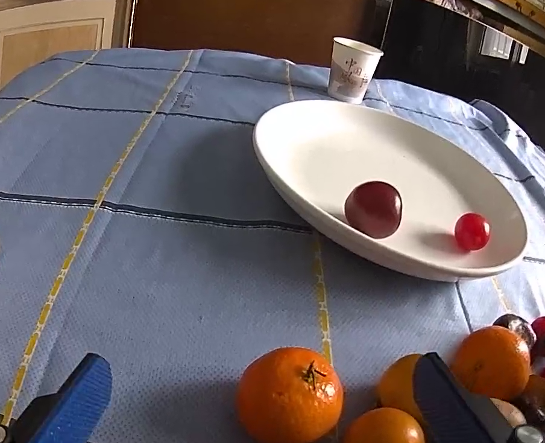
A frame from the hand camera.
How much more depth does point (361, 285) have than point (144, 369)?
7.1cm

Quick check: how far is point (144, 369) from point (465, 353)?
17.0cm

Quick one: point (465, 353) nearer the lens than point (81, 261)?
yes

